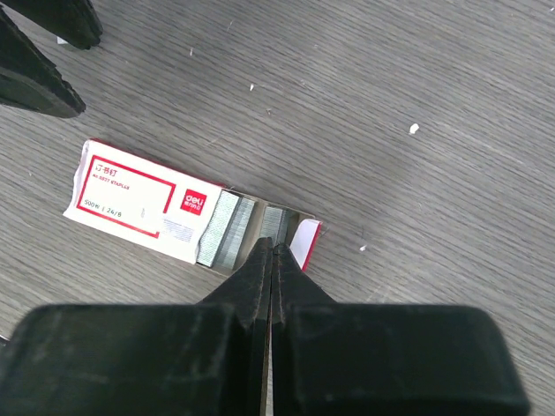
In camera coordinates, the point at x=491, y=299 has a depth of 164 mm.
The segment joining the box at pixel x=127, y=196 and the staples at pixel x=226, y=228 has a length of 48 mm.
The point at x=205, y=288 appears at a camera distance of 171 mm.
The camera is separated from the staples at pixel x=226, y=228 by 160 mm.
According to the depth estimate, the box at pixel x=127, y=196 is 159 mm from the camera.
